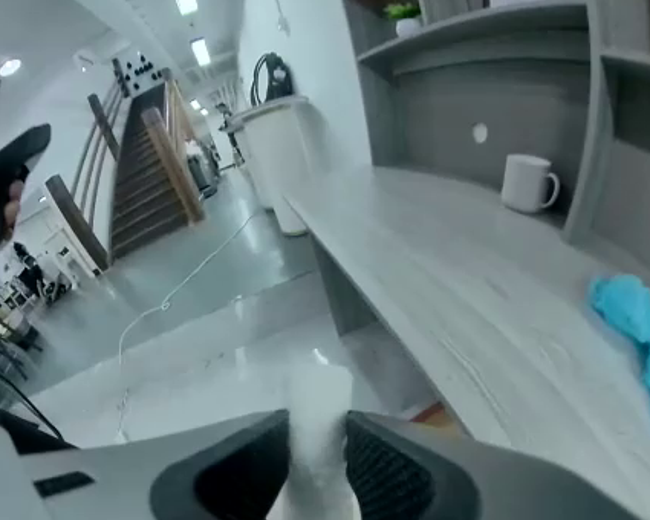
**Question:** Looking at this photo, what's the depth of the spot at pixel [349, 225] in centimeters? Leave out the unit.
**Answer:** 43.2

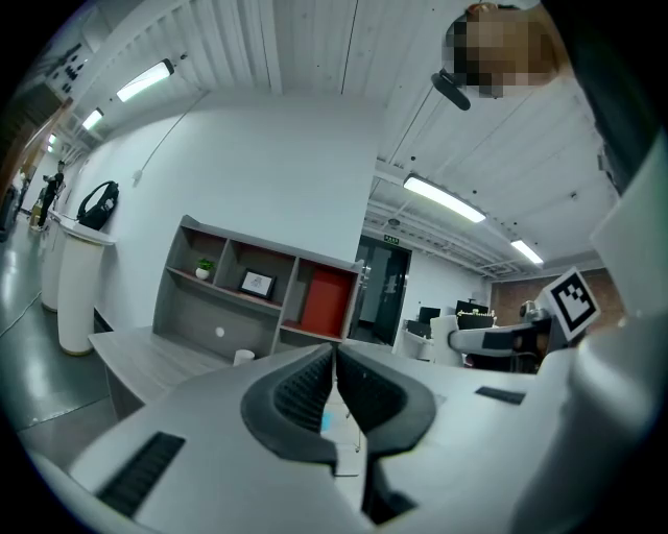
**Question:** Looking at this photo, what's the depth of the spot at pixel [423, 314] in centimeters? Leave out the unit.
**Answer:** 293.7

